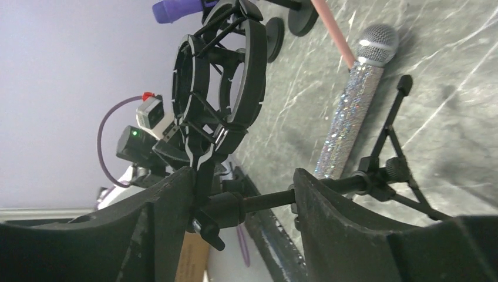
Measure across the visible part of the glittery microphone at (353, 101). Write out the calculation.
True size ≈ 3.9 cm
Edge pixels: (340, 97), (368, 107)
Size in pixels = √((368 − 340)² + (107 − 97)²) = 30 px
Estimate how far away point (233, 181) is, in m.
0.740
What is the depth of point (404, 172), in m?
0.217
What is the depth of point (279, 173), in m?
0.587
